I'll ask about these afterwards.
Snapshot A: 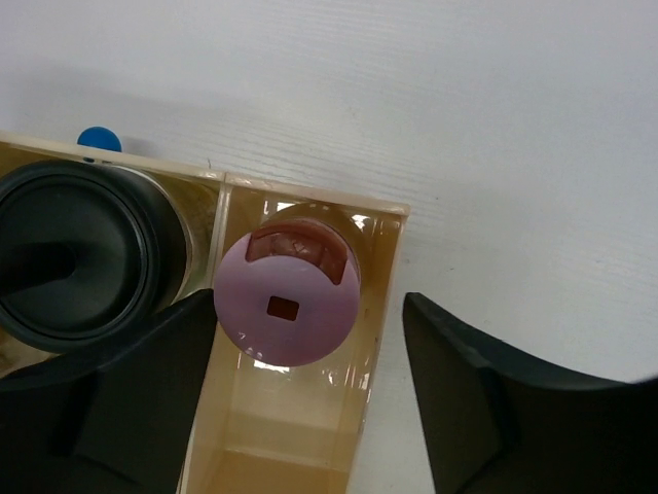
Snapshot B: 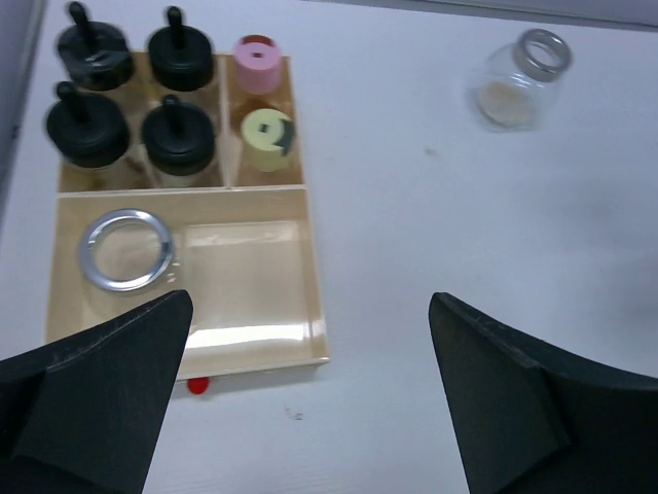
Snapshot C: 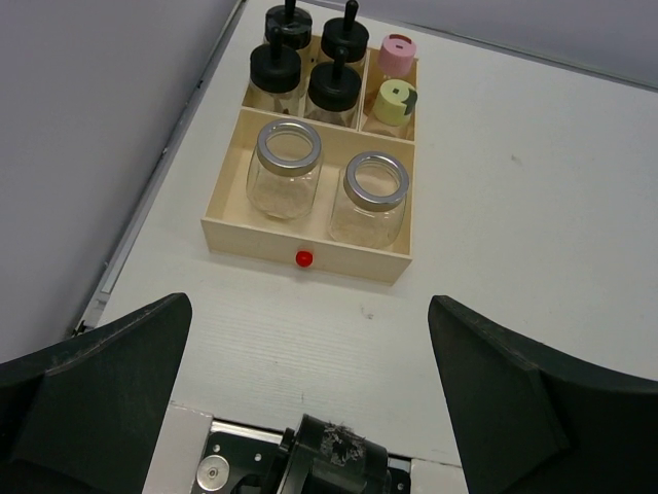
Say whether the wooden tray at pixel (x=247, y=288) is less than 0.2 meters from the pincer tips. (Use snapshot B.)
No

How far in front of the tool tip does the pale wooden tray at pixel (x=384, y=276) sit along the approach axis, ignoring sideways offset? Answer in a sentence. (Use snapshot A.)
The forward offset of the pale wooden tray at pixel (x=384, y=276) from the gripper's fingertips along the tool axis is 0.020 meters.

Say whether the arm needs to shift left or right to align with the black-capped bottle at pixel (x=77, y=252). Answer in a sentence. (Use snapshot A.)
To center on the black-capped bottle at pixel (x=77, y=252), the arm must translate left.

